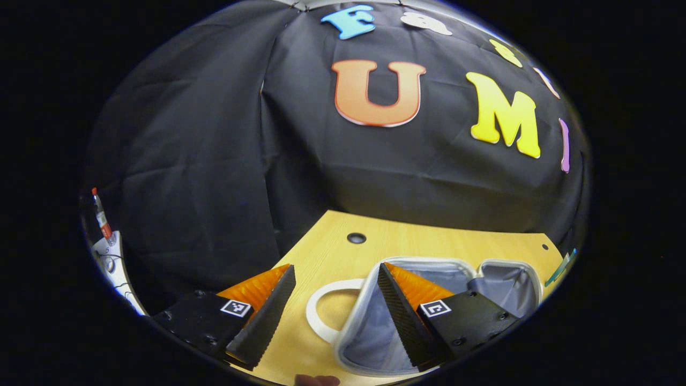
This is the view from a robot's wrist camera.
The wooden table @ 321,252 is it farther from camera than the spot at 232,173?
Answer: no
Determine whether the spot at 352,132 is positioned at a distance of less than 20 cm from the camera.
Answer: no
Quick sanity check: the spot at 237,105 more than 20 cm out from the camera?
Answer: yes
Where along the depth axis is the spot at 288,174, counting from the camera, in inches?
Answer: 22.5 in
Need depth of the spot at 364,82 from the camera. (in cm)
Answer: 42.0 cm
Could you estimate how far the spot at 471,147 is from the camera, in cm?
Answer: 37.7 cm
